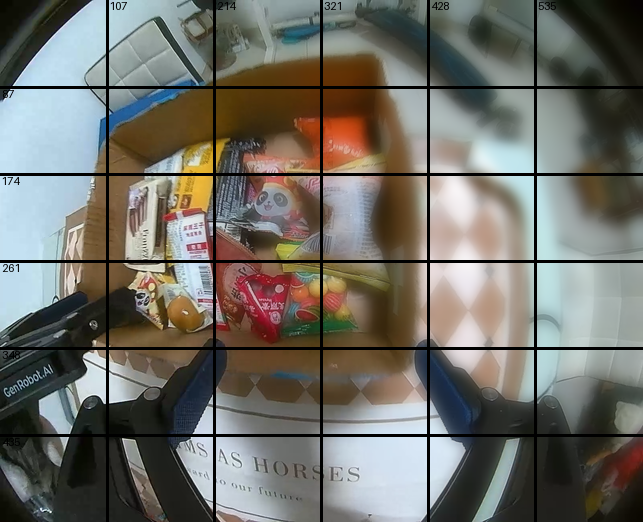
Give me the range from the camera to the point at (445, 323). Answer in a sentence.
That's 237 millimeters.
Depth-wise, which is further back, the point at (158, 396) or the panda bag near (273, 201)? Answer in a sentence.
It's the panda bag near (273, 201).
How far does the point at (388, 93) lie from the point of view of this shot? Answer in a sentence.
It's roughly 150 millimeters from the lens.
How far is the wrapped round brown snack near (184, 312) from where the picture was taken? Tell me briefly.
About 229 millimeters.
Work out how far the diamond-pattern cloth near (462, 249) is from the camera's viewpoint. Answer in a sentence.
It's 239 millimeters away.
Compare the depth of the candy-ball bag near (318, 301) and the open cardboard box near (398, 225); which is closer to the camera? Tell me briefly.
The open cardboard box, it seems.
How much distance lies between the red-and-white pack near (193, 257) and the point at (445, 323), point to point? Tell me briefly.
Close to 274 millimeters.
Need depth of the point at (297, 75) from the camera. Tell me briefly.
Looks like 175 millimeters.
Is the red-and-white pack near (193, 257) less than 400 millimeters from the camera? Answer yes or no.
yes
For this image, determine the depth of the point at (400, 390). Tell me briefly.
Maybe 239 millimeters.
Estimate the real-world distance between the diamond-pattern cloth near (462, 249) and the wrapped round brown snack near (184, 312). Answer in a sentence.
My estimate is 305 millimeters.
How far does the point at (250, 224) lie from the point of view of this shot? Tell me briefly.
Depth: 224 millimeters.
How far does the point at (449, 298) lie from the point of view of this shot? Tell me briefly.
238 millimeters or so.
